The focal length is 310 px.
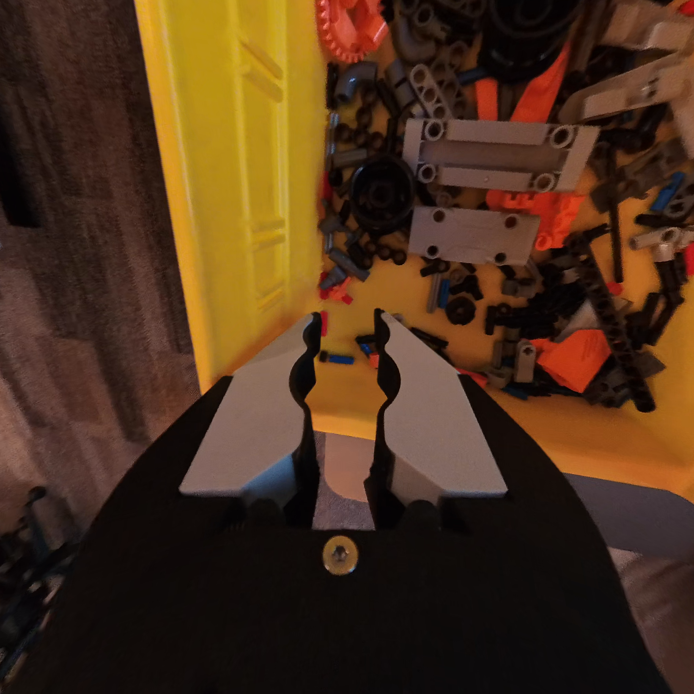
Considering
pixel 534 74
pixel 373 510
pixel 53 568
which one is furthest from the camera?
pixel 53 568

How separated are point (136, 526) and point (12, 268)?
153.7 cm

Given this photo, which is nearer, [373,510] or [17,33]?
[373,510]

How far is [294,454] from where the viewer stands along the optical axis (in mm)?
71

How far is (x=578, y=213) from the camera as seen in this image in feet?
0.472

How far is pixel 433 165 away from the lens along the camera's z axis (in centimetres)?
13.8

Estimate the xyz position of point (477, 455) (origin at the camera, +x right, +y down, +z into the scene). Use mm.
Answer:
(30, 25, 70)

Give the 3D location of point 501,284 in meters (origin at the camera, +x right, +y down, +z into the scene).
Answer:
(0.083, -0.034, 0.163)

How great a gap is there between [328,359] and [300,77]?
0.138m

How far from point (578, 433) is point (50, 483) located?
7.692 ft

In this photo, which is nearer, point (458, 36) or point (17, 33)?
point (458, 36)

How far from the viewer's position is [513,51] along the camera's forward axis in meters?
0.109

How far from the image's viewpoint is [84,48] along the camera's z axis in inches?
29.51

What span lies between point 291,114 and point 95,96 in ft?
3.581

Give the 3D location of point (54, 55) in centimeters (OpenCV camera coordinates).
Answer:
(-74.0, -73.5, 76.6)

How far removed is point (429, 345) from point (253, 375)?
11.9 centimetres

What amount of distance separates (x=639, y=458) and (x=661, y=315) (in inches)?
2.88

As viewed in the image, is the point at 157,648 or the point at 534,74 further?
the point at 534,74

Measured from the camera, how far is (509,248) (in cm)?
14.3

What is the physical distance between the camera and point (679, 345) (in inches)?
5.88

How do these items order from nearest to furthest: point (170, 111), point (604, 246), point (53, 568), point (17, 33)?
point (170, 111) < point (604, 246) < point (17, 33) < point (53, 568)

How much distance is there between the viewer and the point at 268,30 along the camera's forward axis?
0.090 metres

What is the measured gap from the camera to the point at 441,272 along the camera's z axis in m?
0.160
